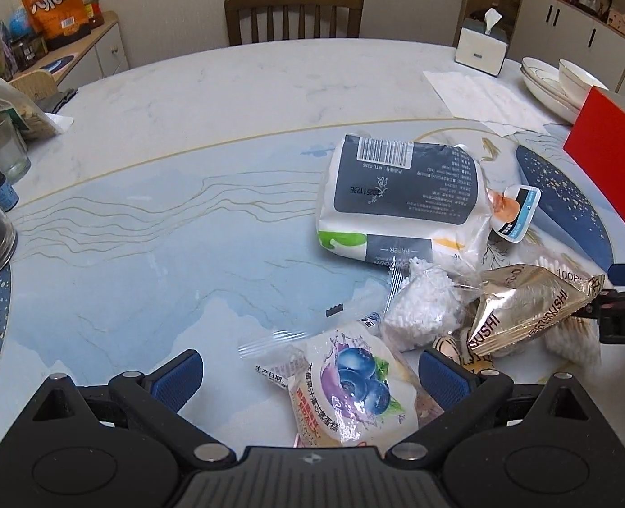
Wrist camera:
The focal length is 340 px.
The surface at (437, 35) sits 114.2 centimeters from the camera.
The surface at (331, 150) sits 30.7 centimeters from the camera.
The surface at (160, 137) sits 32.4 centimeters from the camera.
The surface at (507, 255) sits 24.0 centimeters from the camera.
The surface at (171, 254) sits 23.1 centimeters from the camera.
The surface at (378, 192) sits 20.3 centimeters from the camera.
